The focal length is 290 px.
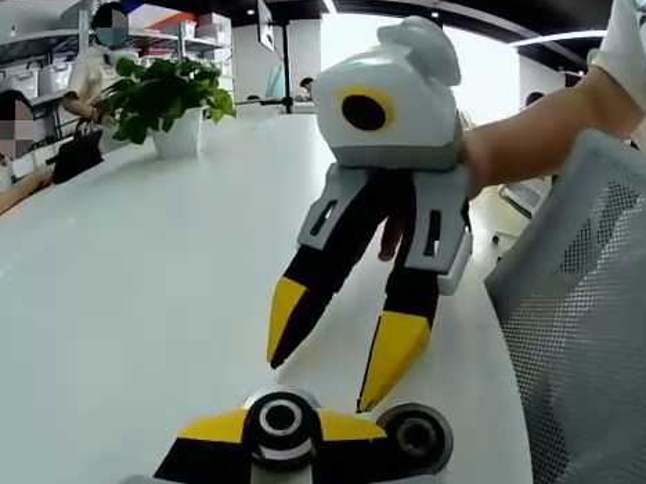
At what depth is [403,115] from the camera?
0.426ft

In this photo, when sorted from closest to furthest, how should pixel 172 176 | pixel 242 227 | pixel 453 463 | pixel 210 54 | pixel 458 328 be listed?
pixel 453 463
pixel 458 328
pixel 242 227
pixel 172 176
pixel 210 54

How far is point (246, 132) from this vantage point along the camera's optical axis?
1019 millimetres

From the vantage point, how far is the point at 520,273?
222 mm

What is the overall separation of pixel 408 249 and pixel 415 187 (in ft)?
0.124

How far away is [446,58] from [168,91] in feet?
2.202

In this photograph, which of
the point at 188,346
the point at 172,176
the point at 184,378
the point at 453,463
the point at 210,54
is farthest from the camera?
the point at 210,54

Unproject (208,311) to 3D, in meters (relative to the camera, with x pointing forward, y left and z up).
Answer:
(0.199, 0.084, -0.050)

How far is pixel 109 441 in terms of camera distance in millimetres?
98

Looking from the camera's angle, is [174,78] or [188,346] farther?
[174,78]

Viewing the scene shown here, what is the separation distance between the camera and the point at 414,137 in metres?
0.137

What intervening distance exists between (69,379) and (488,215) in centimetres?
297.0

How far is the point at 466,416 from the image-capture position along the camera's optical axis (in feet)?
0.433

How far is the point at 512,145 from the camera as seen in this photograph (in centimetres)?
20.5

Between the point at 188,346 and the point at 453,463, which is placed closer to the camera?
the point at 453,463

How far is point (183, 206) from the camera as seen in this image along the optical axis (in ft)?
1.235

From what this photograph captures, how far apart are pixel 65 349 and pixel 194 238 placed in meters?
0.179

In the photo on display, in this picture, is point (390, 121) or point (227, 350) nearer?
point (390, 121)

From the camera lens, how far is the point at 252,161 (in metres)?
0.592

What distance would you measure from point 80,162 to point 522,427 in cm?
114.3

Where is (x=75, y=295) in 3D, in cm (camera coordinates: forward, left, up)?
(20.0, 23.1, -4.3)

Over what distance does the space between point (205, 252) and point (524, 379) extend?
0.998 ft

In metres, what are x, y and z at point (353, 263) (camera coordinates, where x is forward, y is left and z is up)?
(0.186, -0.019, -0.013)
